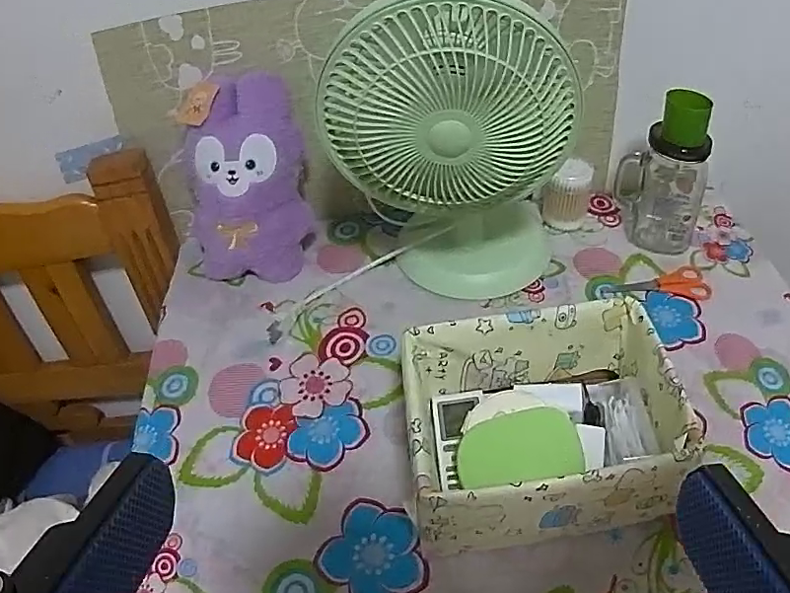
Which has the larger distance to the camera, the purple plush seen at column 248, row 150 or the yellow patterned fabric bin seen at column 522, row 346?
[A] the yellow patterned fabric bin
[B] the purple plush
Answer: B
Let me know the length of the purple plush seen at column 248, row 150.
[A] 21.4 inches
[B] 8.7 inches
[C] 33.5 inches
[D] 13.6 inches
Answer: B
